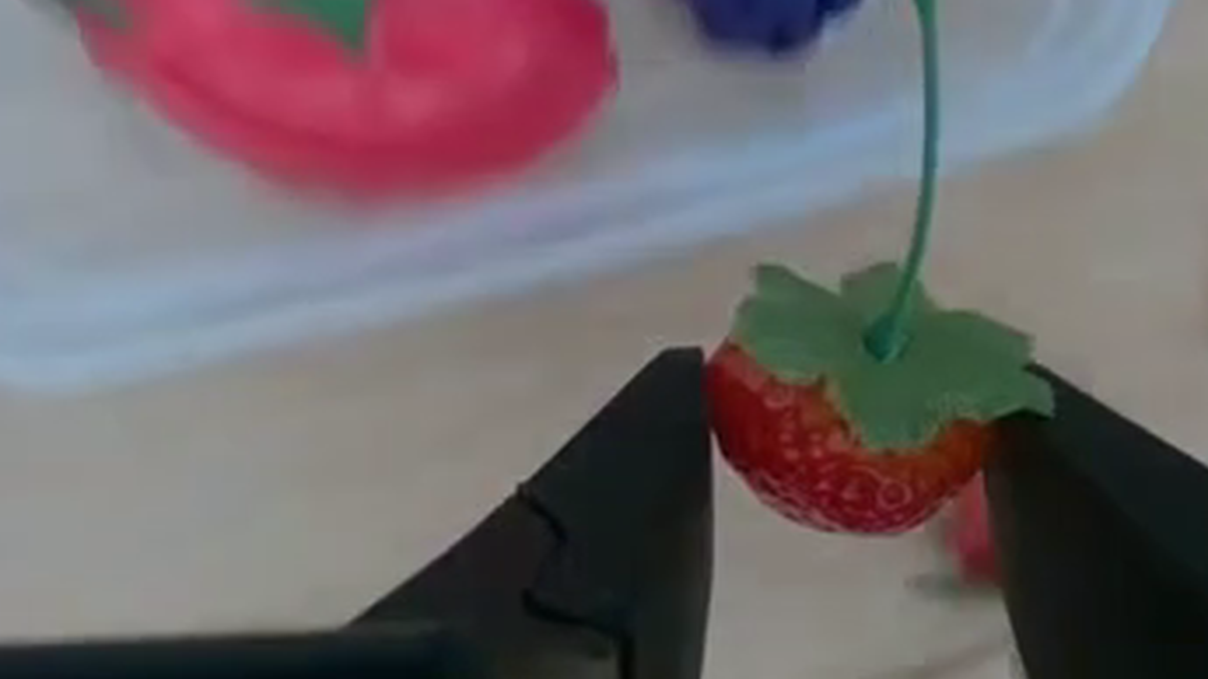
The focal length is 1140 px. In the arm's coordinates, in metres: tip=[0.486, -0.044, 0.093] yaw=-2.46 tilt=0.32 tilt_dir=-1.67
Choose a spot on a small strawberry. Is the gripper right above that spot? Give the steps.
Small strawberry: pixel (863, 383)
Spot straight below the gripper: (871, 416)
Gap right in the picture: about -0.007 m
Gap up in the picture: about 0.008 m
Picture right, in the arm's axes = (cos(yaw), sin(yaw)) = (cos(-2.46), sin(-2.46)) = (-0.777, -0.630)
Picture up, in the arm's axes = (-sin(yaw), cos(yaw)) = (0.630, -0.777)
Move = gap right * picture right + gap up * picture up = -0.007 * (-0.777, -0.630) + 0.008 * (0.630, -0.777) = (0.010, -0.002) m
New position = tip + move = (0.486, -0.044) + (0.010, -0.002) = (0.496, -0.046) m
Length of the move = sqrt(0.010^2 + (-0.002)^2) = 0.010 m
Lined up (within 0.02 m)? 0.010 < 0.02, so yes
